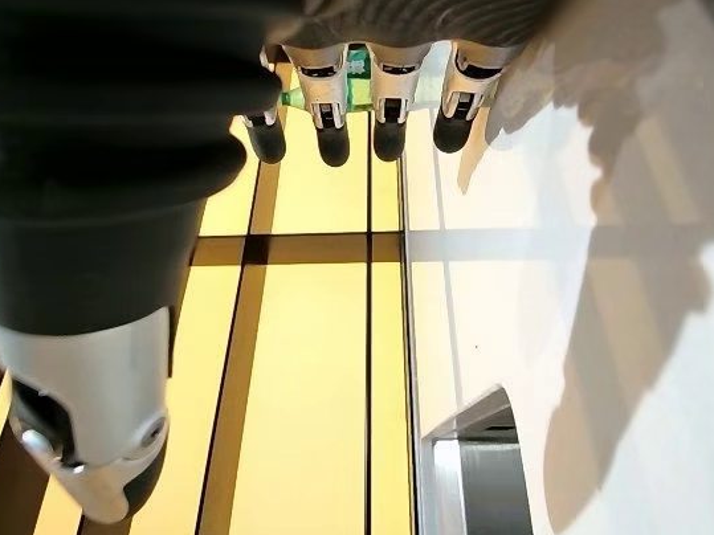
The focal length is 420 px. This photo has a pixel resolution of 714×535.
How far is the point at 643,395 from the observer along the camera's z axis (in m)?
0.068

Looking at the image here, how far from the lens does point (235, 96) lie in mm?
60

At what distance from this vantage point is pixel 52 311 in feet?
0.193

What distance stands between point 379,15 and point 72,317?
7.6cm

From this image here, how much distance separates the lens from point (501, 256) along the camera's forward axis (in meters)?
0.139

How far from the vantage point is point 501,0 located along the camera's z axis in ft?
0.269

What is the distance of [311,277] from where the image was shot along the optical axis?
0.721 metres

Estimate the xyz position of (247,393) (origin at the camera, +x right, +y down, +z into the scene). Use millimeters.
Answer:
(-169, 194, 635)

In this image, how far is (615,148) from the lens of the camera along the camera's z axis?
75mm

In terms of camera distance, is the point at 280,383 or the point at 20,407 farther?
the point at 280,383

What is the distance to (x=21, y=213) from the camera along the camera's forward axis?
1.97 inches

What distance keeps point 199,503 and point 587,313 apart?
25.16 inches

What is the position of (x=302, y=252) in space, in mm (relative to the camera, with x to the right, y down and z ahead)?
(-97, -27, 736)

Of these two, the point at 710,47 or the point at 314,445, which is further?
the point at 314,445

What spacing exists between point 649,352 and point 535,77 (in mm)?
70

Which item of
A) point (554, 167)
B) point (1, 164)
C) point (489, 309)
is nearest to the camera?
point (1, 164)

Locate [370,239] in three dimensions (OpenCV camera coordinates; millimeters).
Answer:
(23, -50, 736)

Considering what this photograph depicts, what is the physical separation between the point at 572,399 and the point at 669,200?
4.7cm

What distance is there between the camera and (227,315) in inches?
27.11

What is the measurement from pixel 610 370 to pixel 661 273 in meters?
0.021

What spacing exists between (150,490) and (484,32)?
0.404 ft

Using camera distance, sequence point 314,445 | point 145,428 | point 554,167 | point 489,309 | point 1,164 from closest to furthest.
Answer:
point 1,164
point 145,428
point 554,167
point 489,309
point 314,445

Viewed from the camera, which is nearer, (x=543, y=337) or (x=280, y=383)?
(x=543, y=337)
